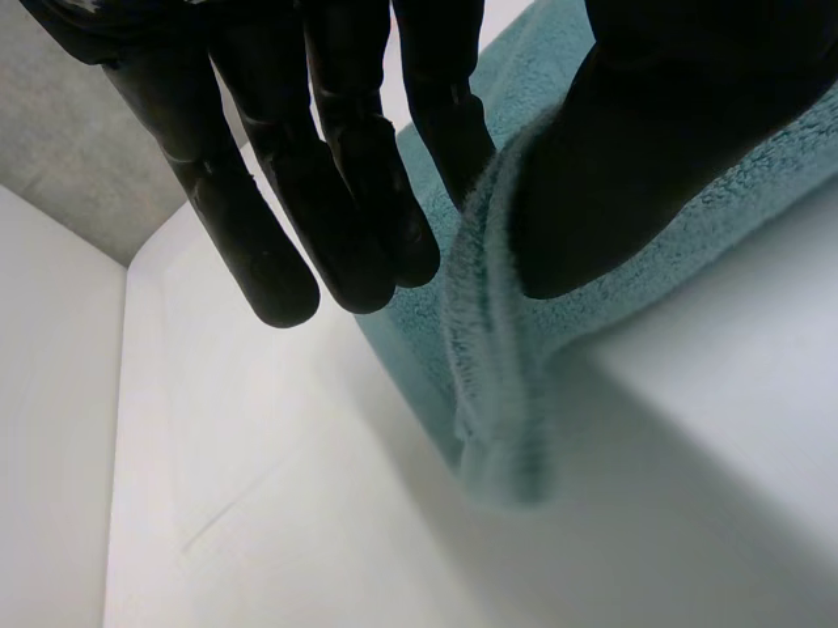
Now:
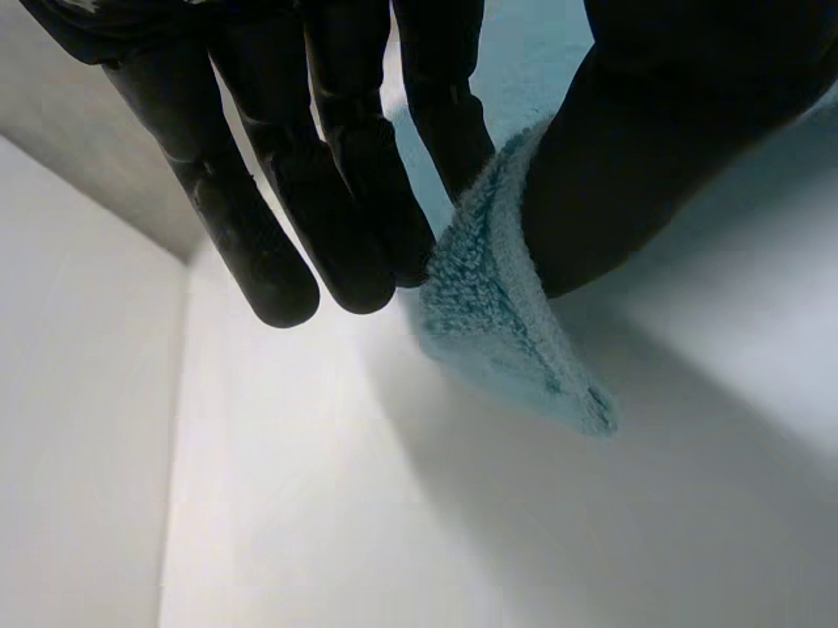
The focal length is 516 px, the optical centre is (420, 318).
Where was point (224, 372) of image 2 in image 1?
[169, 372]
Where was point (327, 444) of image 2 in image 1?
[266, 434]
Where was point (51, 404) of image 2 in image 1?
out of view
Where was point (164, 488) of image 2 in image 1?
[113, 480]
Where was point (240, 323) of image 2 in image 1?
[183, 326]
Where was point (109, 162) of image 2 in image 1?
[45, 166]
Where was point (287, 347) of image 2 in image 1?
[229, 349]
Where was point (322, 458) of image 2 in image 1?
[261, 447]
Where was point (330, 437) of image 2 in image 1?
[268, 429]
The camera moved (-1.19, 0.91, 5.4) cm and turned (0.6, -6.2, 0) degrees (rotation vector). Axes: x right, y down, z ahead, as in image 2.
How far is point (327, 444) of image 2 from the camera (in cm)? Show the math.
Same point in image 1: (266, 434)
Lens distortion: small
With the camera's turn undone = (266, 434) rotated by (-0.6, 6.2, 0) degrees = (325, 437)
Shift in y = 437 − 444 = -7 px, too small to triangulate
Estimated depth ≈ 28.4 cm
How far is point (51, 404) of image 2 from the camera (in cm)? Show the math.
Same point in image 1: out of view, so can't triangulate
Estimated depth ≈ 35.2 cm
